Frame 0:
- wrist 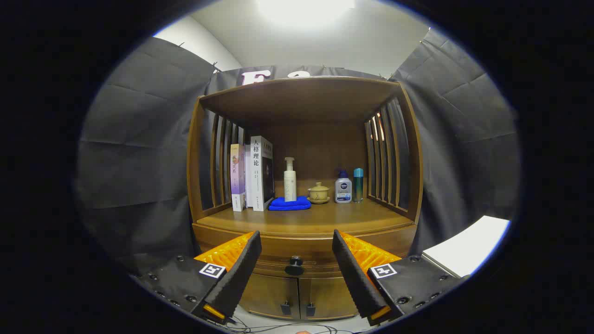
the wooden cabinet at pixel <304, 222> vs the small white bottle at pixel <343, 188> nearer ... The wooden cabinet
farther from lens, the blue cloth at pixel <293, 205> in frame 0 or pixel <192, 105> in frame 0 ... Pixel <192, 105> in frame 0
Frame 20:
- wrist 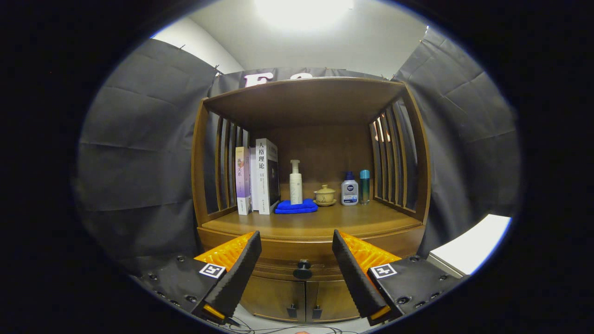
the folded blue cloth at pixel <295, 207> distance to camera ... 0.46 m
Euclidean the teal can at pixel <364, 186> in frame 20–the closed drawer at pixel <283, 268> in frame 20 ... 0.41 m
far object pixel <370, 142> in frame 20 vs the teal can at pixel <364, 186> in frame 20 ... Pixel <370, 142> in frame 20
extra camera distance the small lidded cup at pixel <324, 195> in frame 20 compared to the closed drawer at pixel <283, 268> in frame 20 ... 0.26 m
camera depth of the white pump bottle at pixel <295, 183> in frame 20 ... 0.52 m
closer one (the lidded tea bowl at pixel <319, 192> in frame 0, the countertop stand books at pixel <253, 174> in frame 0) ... The countertop stand books
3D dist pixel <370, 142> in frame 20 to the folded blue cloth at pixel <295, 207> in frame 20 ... 0.44 m
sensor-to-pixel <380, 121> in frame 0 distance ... 0.47 m
